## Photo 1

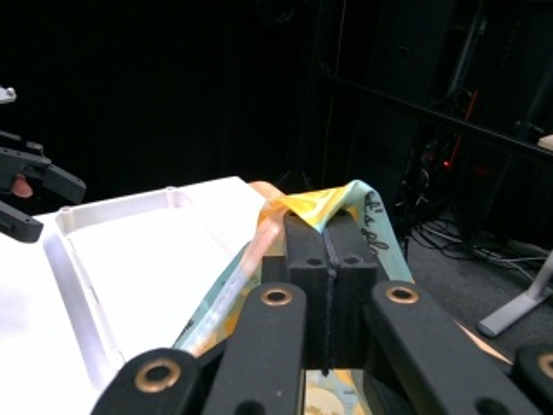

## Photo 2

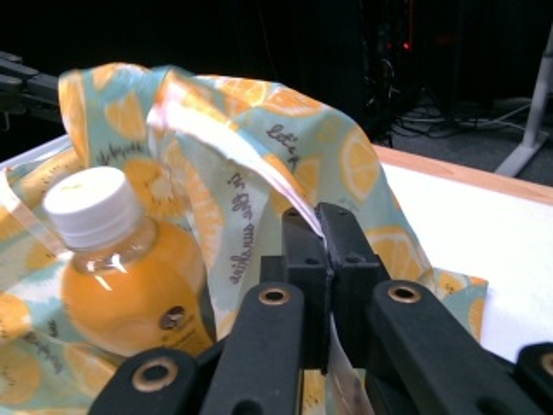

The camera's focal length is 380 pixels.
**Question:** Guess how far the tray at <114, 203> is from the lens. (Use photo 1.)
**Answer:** 59.0 cm

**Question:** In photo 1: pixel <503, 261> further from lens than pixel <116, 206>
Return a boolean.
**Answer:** true

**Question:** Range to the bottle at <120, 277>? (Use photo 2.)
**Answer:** 14.4 cm

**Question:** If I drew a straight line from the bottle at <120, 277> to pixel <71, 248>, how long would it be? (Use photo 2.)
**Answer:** 2.1 cm

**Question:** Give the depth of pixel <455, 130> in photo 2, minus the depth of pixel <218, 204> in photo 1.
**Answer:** 106.3 cm

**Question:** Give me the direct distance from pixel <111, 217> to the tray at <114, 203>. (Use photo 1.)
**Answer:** 2.4 cm

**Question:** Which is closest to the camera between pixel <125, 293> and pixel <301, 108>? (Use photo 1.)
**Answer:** pixel <125, 293>

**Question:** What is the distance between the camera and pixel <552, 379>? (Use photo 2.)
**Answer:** 5.0 cm

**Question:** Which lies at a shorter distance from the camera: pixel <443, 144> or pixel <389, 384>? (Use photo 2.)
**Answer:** pixel <389, 384>

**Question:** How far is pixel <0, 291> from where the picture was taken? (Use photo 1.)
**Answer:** 45.6 cm

